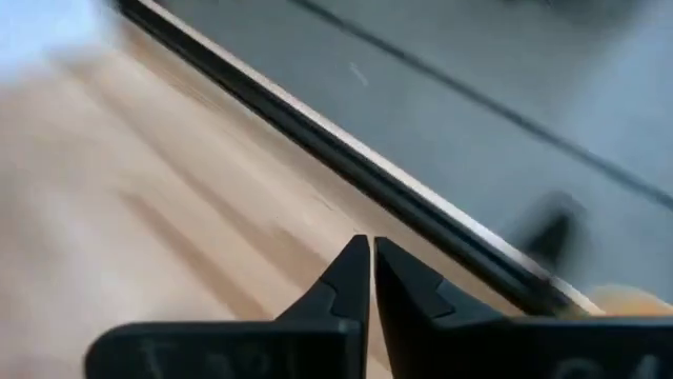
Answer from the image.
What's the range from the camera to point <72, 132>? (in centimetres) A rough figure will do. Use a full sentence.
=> From the viewpoint of this photo, point <72, 132> is 31 cm away.
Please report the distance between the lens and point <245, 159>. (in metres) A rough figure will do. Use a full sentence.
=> Measured from the camera, point <245, 159> is 0.31 m away.
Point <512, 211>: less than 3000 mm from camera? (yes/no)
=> Yes.
